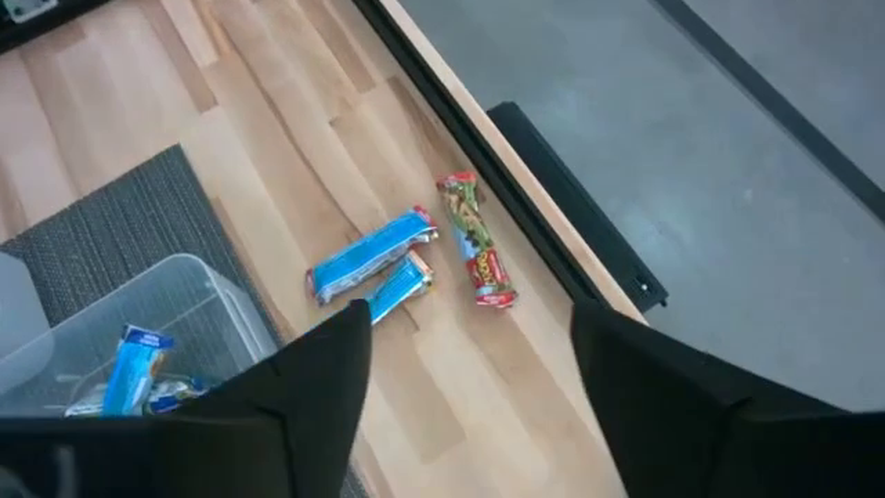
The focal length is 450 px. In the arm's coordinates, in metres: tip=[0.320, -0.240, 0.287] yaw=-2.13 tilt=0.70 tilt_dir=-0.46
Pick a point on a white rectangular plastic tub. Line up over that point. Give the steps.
White rectangular plastic tub: pixel (180, 299)
Going straight down, the gripper lands at: (479, 381)
Error right in the picture ~ -0.260 m
Error up in the picture ~ 0.066 m
Picture right, in the arm's axes = (cos(yaw), sin(yaw)) = (cos(-2.13), sin(-2.13)) = (-0.531, -0.848)
Picture up, in the arm's axes = (-sin(yaw), cos(yaw)) = (0.848, -0.531)
Move = error right * picture right + error up * picture up = -0.260 * (-0.531, -0.848) + 0.066 * (0.848, -0.531) = (0.194, 0.185) m
New position = tip + move = (0.320, -0.240) + (0.194, 0.185) = (0.514, -0.055) m
Distance to move = sqrt(0.194**2 + 0.185**2) = 0.268 m
Already lined up (within 0.02 m)? 0.268 >= 0.02, so no
